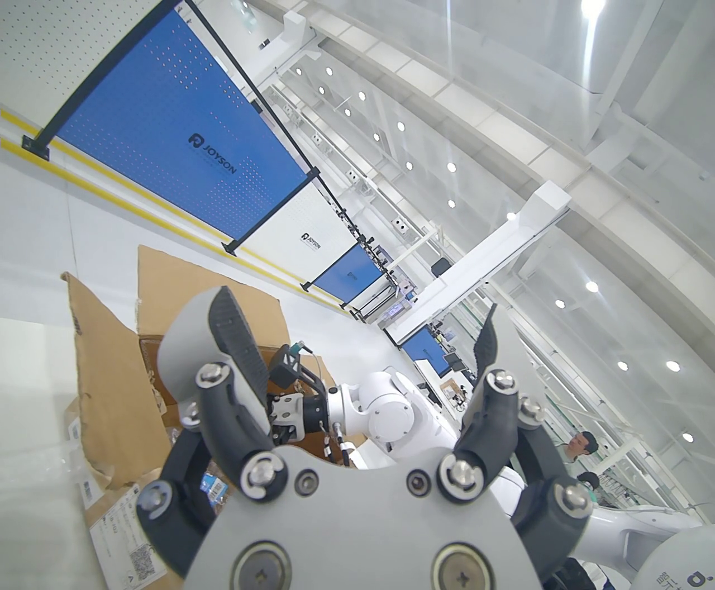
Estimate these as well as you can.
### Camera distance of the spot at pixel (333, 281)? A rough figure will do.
4.3 m.

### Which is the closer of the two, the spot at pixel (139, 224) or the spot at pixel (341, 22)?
The spot at pixel (139, 224).

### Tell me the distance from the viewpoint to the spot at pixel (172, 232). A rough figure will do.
1.9 m.

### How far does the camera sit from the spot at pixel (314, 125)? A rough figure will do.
10.5 m.

